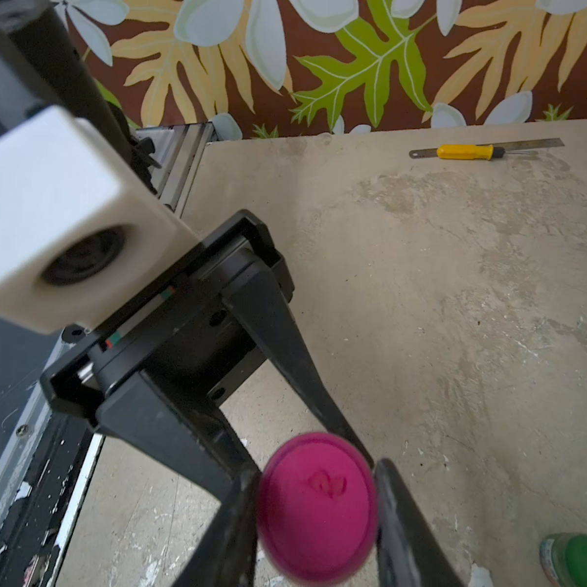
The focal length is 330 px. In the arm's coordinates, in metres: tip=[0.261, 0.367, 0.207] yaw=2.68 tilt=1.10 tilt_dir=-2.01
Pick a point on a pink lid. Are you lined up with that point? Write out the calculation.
Pink lid: pixel (317, 508)
Where the gripper would land if lowered straight down: (314, 481)
Offset right in the image ≈ 0.001 m
Offset up in the image ≈ -0.007 m
Image right, in the arm's axes = (cos(yaw), sin(yaw)) = (cos(2.68), sin(2.68)) = (-0.895, 0.445)
Image up, in the arm's axes = (-sin(yaw), cos(yaw)) = (-0.445, -0.895)
Move = offset right · image right + offset up · image up = 0.001 · (-0.895, 0.445) + (-0.007) · (-0.445, -0.895) = (0.002, 0.007) m
Goal = tip + move = (0.261, 0.367) + (0.002, 0.007) = (0.263, 0.374) m
Length of the move = √(0.002² + 0.007²) = 0.007 m
Lined up (within 0.02 m)? 0.007 < 0.02, so yes
